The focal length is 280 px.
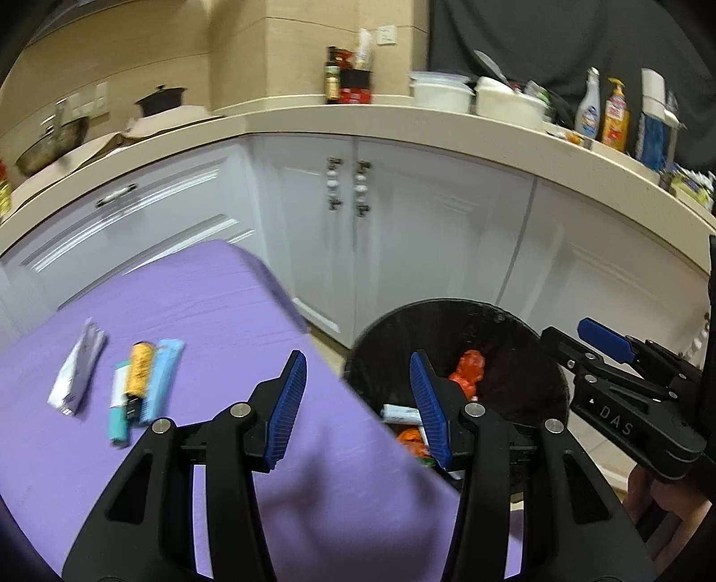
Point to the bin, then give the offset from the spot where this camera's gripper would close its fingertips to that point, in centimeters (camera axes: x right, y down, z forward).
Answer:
[504,316], offset (19.9, 0.2, 21.5)

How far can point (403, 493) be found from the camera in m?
0.13

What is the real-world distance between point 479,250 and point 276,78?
82.8 centimetres

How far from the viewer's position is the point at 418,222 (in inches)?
19.51

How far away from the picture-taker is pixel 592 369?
10.2 centimetres

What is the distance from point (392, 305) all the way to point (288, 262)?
39.4 cm

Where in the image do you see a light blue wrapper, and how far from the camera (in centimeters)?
[161,381], 16.3 centimeters

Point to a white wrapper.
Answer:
[78,365]

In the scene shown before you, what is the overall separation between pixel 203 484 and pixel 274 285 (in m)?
0.41

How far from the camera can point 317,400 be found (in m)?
0.18

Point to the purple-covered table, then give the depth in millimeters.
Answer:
(215, 304), 254 millimeters

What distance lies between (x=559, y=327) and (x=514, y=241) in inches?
6.88

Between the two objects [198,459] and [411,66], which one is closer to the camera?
[198,459]

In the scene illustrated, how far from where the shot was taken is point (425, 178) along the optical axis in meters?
0.44

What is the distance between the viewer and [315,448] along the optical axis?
15.1cm

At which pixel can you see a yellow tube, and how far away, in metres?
(139, 370), 0.159 metres

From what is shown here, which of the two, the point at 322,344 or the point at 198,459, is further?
the point at 322,344

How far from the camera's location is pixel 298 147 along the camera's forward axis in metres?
0.58

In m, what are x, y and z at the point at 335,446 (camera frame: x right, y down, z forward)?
(-0.015, 0.098, 0.153)

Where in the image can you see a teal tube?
(117,414)

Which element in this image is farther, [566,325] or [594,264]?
[566,325]

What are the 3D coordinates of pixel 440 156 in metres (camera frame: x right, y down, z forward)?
(0.129, -0.216, 0.398)

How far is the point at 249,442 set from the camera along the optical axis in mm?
65
